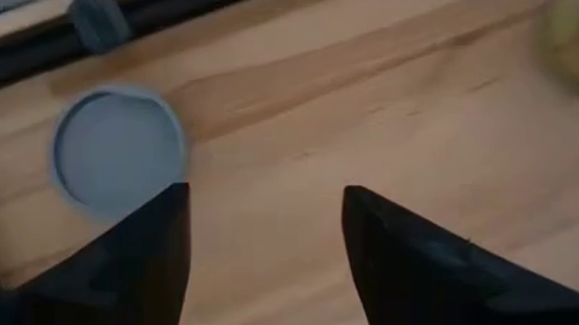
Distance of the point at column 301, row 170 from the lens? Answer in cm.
25.1

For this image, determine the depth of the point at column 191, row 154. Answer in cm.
24.5

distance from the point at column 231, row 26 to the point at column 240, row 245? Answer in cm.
12.1

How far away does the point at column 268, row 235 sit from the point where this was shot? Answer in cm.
24.6

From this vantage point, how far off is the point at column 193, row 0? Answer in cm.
24.2

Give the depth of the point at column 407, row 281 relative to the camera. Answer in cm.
8.1

